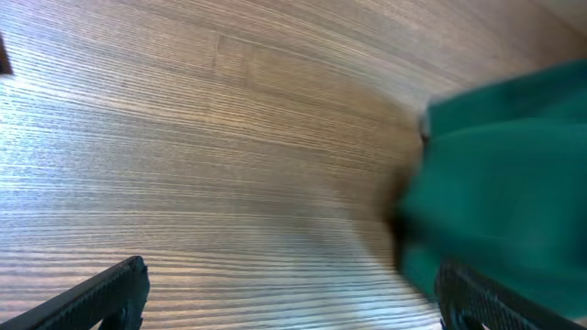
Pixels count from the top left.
* **depth of the spot at pixel column 289, row 56:** 34.2 centimeters
* **Euclidean the spot at pixel column 179, row 98–the spot at pixel column 162, row 160:** 6.2 centimeters
* **the spot at pixel column 162, row 160 camera range:** 27.7 centimeters
* **the spot at pixel column 219, row 15/the spot at pixel column 117, row 188 closer to camera:** the spot at pixel column 117, row 188
* **depth to the spot at pixel column 371, row 242:** 38.3 centimeters
* **the spot at pixel column 179, row 98 z distance from camera:** 28.6 centimeters
